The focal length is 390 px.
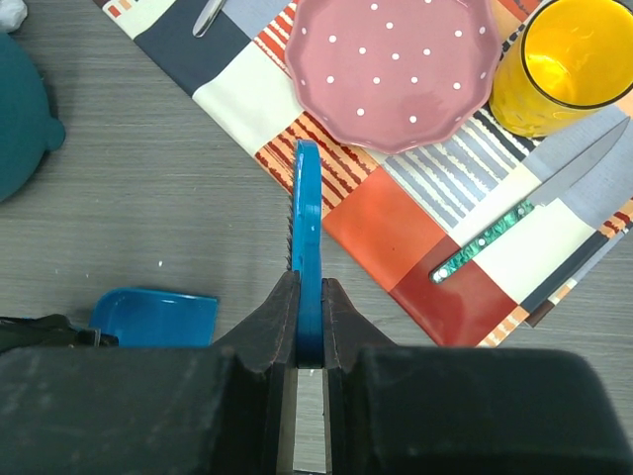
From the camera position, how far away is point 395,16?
370 millimetres

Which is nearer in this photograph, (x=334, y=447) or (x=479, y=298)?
(x=334, y=447)

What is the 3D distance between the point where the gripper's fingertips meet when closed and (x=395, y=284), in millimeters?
229

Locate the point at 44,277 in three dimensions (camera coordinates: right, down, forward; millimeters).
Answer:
(-287, 42, 402)

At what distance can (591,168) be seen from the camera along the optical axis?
0.354 metres

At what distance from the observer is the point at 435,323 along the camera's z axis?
0.360 meters

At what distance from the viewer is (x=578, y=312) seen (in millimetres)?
355

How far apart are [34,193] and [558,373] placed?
1.628 ft

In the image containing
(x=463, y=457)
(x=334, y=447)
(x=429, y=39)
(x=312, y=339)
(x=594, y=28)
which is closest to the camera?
(x=463, y=457)

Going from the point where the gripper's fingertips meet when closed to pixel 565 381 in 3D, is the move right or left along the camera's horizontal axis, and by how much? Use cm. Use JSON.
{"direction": "right", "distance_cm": 2.4}

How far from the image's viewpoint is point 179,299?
384 mm

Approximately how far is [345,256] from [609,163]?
259 mm

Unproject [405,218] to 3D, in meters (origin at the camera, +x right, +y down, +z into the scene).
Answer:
(0.083, -0.018, 0.369)

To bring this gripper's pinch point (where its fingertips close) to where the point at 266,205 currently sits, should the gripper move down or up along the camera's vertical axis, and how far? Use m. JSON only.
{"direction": "up", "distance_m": 0.049}

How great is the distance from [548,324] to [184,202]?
37.0cm

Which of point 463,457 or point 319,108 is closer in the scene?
point 463,457

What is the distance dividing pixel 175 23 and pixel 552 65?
373 mm

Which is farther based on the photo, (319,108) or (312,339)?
(319,108)

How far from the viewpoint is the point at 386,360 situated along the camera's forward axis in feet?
0.112

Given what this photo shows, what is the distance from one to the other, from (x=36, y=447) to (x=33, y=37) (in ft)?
1.747

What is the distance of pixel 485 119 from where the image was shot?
0.367 meters

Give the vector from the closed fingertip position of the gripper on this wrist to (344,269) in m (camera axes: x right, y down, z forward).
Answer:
(0.029, 0.013, 0.226)

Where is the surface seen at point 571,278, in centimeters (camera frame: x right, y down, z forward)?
(23.2, 3.8, 35.1)

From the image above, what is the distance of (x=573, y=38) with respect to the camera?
322 millimetres

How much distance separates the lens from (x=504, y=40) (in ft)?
1.206

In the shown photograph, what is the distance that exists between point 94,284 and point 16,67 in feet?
0.697

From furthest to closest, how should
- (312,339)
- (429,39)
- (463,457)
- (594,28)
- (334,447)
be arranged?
1. (429,39)
2. (594,28)
3. (312,339)
4. (334,447)
5. (463,457)
